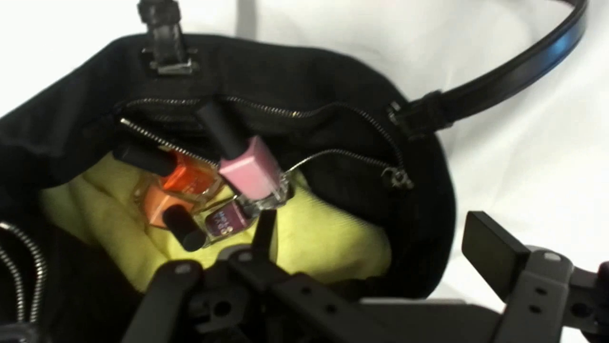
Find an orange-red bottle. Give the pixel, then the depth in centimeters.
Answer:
[192, 180], 25.0 centimeters

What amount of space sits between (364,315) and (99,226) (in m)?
0.237

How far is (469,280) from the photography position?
0.304m

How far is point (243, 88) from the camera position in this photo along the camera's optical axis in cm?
19.2

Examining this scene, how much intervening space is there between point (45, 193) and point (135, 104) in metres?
0.099

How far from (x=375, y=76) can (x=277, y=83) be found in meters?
0.053

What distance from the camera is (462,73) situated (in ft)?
0.815

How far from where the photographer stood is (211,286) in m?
0.110

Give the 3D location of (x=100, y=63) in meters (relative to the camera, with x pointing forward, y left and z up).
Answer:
(0.159, 0.094, 0.050)

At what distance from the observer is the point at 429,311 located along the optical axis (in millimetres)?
93

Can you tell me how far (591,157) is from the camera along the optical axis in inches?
9.99

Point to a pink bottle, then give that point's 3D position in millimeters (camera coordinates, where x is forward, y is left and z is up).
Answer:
(251, 174), at (224, 35, -1)

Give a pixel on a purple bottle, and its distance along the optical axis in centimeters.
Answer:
(226, 220), 25.6 centimeters

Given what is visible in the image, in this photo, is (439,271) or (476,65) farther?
(476,65)

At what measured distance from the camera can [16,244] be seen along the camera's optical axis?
0.165 meters

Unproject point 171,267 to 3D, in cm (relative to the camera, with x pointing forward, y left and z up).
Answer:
(10.6, 4.1, -2.8)

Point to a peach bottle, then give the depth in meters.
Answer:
[159,202], 0.247 meters

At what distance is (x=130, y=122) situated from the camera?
0.199 metres

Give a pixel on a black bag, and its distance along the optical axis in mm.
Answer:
(294,71), 184 mm

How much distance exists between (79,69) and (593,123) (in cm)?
31.5

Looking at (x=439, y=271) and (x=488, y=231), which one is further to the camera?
(x=439, y=271)

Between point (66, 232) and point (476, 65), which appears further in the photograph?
point (476, 65)
